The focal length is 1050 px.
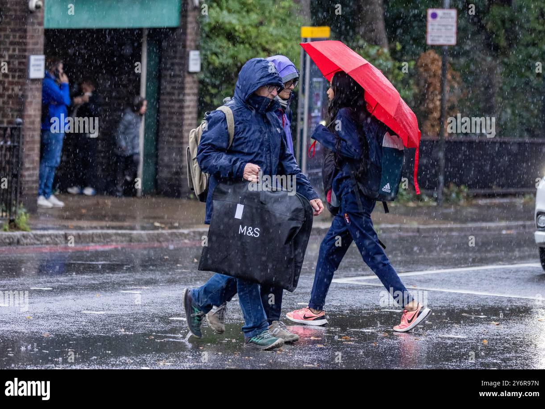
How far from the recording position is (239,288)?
6.77m

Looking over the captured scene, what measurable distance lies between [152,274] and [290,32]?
9396 mm

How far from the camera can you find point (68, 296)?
8.76m

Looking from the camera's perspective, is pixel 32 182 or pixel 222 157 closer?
pixel 222 157

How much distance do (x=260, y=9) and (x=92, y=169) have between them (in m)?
4.08

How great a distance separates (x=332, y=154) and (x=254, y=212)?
1.41 meters

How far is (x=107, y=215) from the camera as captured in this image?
14444 mm

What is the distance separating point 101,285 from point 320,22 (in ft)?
55.5

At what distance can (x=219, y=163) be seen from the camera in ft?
21.5

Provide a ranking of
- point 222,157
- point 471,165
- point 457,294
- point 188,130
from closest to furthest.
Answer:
point 222,157
point 457,294
point 188,130
point 471,165

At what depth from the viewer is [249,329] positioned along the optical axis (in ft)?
22.5

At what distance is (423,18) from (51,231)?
52.4 feet

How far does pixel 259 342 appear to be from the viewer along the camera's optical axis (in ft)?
22.3

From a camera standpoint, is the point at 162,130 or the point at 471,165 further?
the point at 471,165

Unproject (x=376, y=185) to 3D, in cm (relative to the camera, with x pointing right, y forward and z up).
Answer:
(76, 764, 14)

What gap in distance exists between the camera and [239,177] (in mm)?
6562

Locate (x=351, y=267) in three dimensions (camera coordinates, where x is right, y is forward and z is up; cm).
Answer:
(87, 1151, -69)

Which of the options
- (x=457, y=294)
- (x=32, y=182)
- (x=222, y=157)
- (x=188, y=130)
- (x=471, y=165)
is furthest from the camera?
(x=471, y=165)

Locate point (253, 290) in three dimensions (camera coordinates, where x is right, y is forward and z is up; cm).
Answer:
(-12, 678, -55)

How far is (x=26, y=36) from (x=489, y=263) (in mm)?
6880

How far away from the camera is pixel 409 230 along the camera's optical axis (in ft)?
51.1

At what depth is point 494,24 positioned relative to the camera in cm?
2619

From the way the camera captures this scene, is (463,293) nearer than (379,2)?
Yes
